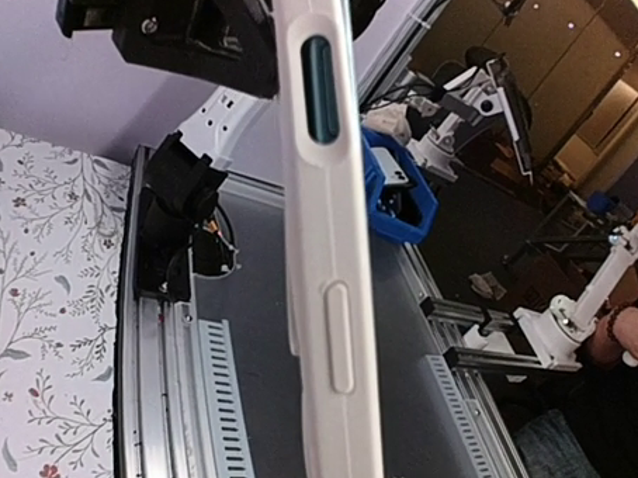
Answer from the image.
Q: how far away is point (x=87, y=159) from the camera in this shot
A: Estimated at 0.65 m.
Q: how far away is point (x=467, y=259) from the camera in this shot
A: Estimated at 3.13 m.
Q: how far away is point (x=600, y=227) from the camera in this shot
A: Estimated at 2.91 m.
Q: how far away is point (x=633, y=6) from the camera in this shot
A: Estimated at 3.53 m.
